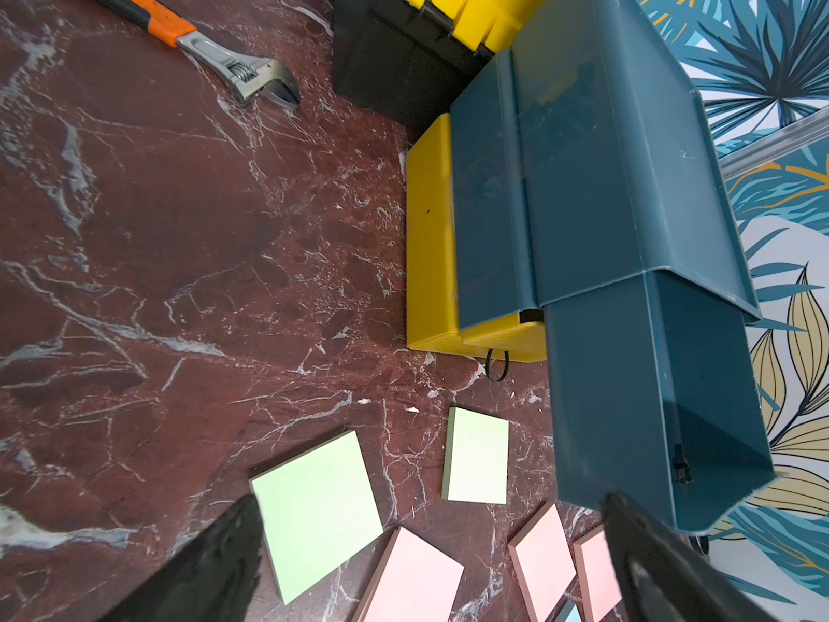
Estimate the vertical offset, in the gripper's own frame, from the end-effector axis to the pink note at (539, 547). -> down 29.0 centimeters
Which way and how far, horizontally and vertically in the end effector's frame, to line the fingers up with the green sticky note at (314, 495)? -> left 8.4 centimeters, down 13.5 centimeters
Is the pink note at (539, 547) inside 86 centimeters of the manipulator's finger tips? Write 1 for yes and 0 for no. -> 1
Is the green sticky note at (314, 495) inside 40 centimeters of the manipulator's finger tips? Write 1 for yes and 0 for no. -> 1
